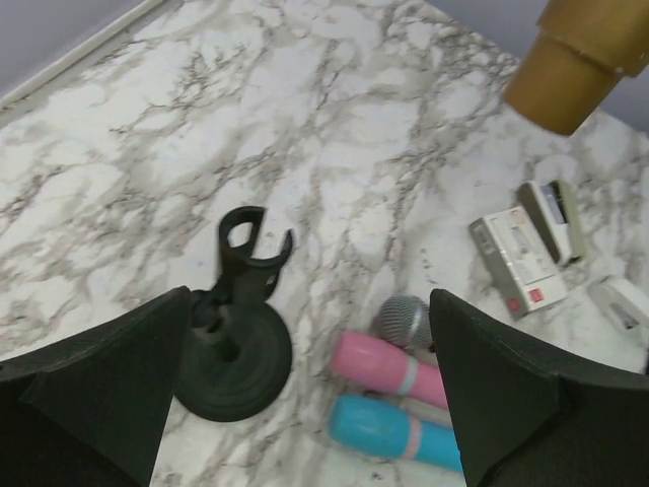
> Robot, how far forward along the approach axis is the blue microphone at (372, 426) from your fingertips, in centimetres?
Around 1.4 centimetres to go.
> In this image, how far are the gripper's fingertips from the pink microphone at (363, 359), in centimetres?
20.7 centimetres, roughly.
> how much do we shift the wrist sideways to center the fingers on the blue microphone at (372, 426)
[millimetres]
43 millimetres right, approximately.
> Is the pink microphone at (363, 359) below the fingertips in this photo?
Yes.
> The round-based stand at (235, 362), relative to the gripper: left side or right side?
Left, I think.
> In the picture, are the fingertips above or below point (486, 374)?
The fingertips appear above point (486, 374) in the picture.
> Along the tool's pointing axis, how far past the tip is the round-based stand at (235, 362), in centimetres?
Close to 6.3 centimetres.
